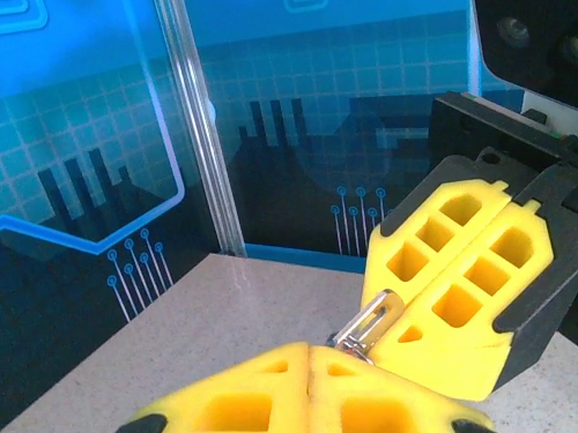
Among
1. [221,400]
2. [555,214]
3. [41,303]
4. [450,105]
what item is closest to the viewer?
[221,400]

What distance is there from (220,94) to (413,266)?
76.5cm

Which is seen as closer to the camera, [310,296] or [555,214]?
[555,214]

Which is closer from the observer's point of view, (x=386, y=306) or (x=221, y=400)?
(x=221, y=400)

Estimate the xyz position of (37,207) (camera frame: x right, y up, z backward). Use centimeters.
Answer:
(-35.3, 1.3, -63.8)

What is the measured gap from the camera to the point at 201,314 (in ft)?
2.514

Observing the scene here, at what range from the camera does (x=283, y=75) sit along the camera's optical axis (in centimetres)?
75.7

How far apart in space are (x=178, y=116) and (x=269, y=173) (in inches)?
7.94

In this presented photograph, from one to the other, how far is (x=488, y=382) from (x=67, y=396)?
2.213 ft

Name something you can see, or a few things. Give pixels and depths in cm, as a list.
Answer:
- key (365,323): 12.6 cm

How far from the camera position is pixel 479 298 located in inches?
4.62

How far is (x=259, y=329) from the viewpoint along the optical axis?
70.4 centimetres

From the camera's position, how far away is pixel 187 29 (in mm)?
798

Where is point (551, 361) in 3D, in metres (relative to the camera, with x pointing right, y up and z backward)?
(0.321, -0.178, -0.540)

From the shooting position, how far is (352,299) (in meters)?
0.724

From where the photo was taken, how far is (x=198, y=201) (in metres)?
0.910

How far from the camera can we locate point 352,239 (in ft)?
2.775

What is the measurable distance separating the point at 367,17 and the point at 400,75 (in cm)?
9.7
